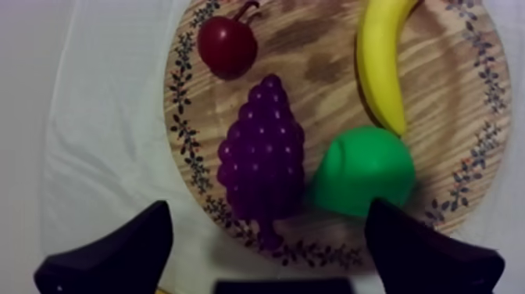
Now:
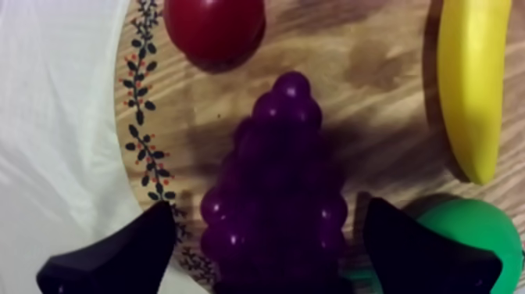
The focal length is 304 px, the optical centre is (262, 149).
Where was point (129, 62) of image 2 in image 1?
[174, 75]
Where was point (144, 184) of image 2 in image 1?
[182, 153]
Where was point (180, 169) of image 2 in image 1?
[206, 140]
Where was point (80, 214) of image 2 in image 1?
[130, 185]
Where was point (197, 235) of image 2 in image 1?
[216, 184]
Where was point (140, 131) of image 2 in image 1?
[180, 118]
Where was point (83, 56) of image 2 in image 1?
[139, 73]
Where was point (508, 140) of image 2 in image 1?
[425, 107]
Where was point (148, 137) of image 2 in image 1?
[185, 121]
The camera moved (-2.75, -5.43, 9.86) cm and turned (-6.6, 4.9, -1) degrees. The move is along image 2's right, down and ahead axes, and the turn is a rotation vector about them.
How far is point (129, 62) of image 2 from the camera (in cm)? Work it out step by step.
In image 1: (174, 75)
Lens distortion: too large to triangulate
Depth ≈ 17.6 cm
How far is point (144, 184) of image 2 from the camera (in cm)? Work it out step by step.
In image 1: (182, 153)
Lens distortion: too large to triangulate
Depth ≈ 18.5 cm
